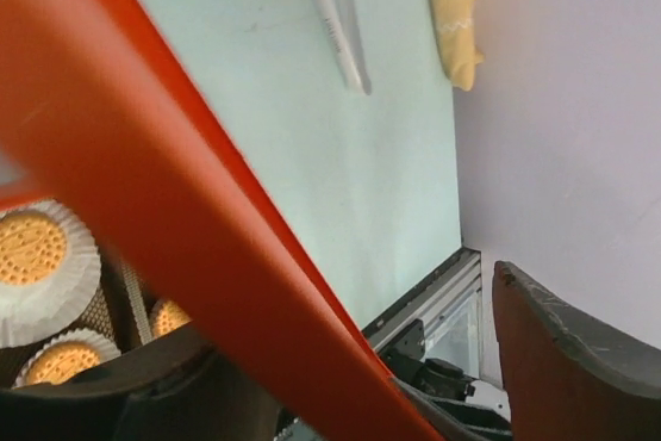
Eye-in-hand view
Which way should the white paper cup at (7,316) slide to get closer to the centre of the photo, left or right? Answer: right
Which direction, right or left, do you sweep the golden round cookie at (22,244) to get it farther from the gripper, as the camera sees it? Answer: left
